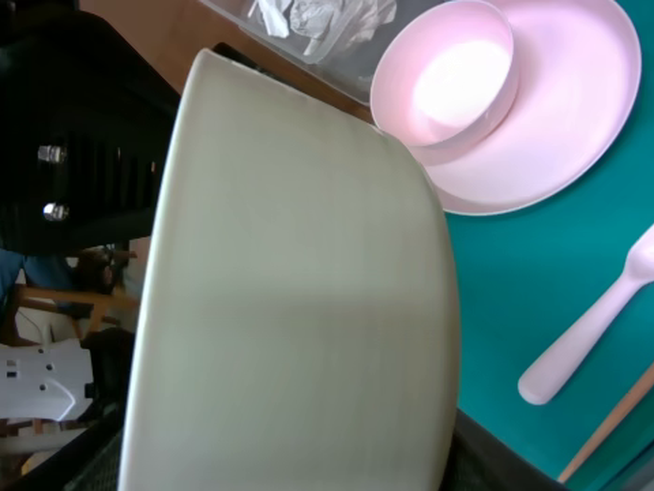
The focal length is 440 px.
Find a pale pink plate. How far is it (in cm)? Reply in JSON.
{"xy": [577, 38], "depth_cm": 31.6}
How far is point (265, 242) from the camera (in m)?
0.06
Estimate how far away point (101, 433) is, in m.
0.07
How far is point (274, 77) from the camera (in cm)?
56.1
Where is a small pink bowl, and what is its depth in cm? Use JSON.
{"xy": [446, 74], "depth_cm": 38.3}
